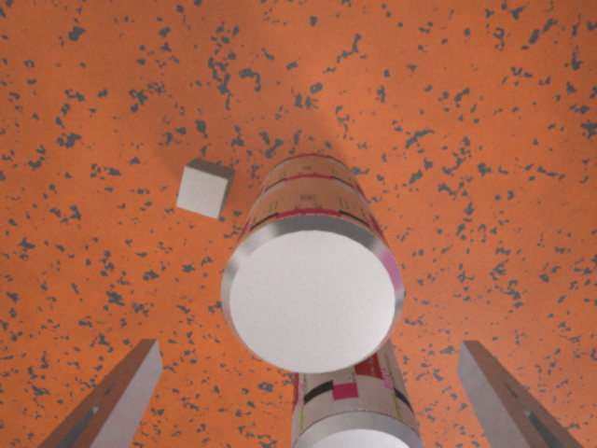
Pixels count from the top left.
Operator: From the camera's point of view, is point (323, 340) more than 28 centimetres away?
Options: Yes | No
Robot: No
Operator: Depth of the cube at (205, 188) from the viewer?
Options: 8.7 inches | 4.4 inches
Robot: 8.7 inches
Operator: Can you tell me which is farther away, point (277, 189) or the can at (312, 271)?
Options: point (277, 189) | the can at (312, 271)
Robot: point (277, 189)
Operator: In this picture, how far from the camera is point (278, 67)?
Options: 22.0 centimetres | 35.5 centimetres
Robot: 22.0 centimetres
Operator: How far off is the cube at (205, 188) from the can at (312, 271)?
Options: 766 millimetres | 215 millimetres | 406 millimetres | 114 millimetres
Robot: 114 millimetres
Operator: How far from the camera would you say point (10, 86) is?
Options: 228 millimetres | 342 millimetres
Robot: 228 millimetres
